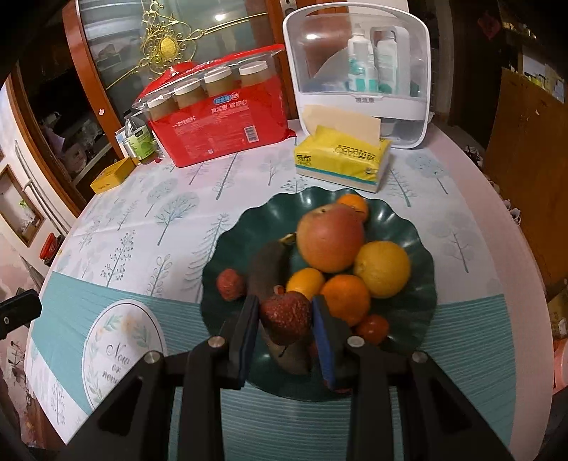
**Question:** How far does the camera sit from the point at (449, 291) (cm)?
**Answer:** 18.4 centimetres

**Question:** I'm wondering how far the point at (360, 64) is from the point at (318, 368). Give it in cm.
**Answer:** 47.8 centimetres

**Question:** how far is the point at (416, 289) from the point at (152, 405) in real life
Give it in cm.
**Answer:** 21.7 centimetres

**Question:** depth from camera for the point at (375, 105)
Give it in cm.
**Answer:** 28.6 centimetres

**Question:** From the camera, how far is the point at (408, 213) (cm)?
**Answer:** 25.9 centimetres

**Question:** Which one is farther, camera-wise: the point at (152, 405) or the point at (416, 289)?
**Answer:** the point at (416, 289)

